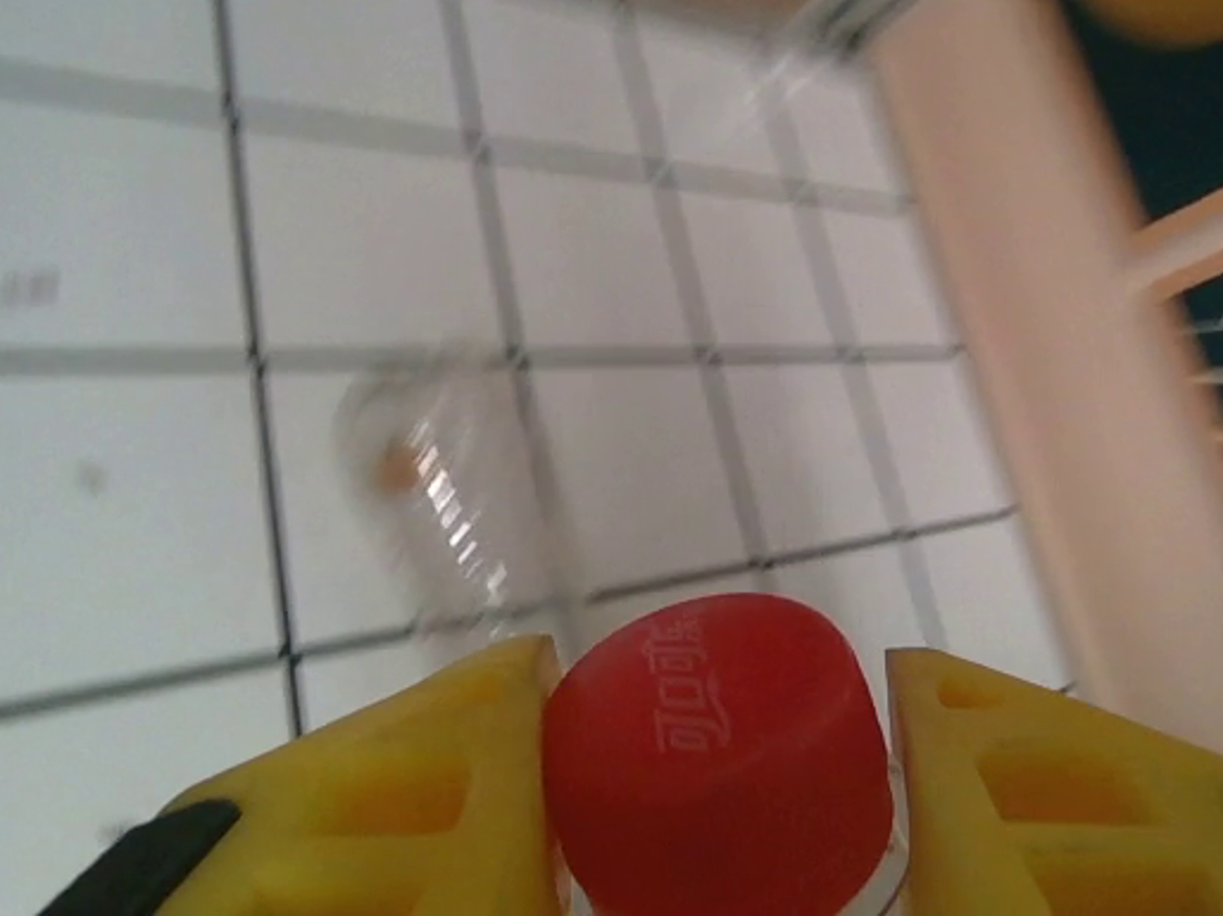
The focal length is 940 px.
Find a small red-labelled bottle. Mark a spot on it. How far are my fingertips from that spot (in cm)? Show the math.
Where the fingertips would meet: at (726, 701), depth ≈ 9.3 cm
Small red-labelled bottle: at (715, 748), depth ≈ 7.1 cm
Ahead = object depth - fingertip depth = 7.1 - 9.3 = -2.2 cm
Right of the fingertips ≈ -0.1 cm
Down from the fingertips ≈ -0.5 cm
Total distance = sqrt(ahead^2 + right^2 + down^2) = sqrt((-2.2)^2 + (-0.1)^2 + (-0.5)^2) = 2.3 cm
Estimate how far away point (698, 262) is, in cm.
47.0
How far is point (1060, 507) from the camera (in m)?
0.566
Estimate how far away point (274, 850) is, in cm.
5.8
